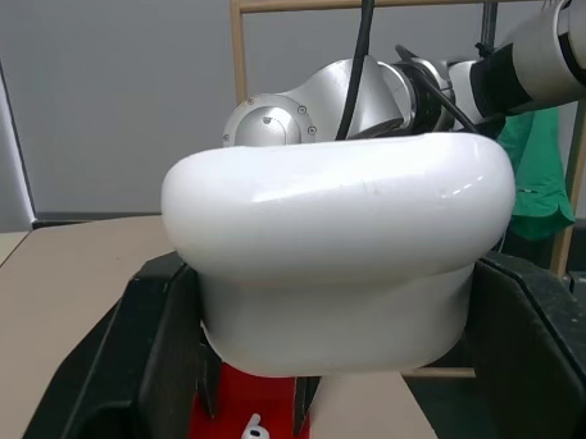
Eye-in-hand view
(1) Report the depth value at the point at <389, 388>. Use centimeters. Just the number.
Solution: 33.0
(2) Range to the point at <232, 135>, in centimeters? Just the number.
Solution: 32.2
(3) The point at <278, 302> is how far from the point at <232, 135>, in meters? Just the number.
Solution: 0.247
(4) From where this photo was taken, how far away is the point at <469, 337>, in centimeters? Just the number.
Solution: 9.3
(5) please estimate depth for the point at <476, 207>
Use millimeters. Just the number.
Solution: 75
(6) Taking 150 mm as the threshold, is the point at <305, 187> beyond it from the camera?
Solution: Nope.
